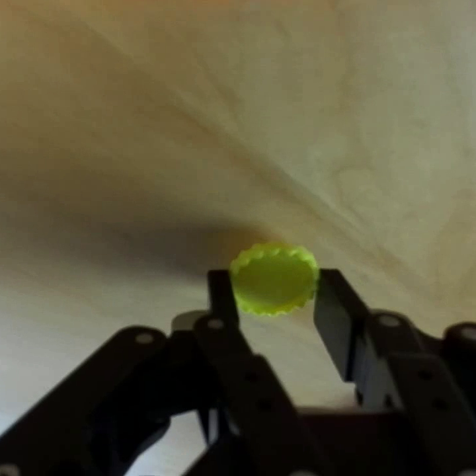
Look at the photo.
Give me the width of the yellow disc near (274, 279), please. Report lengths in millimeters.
30
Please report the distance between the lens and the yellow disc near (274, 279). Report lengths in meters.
0.159
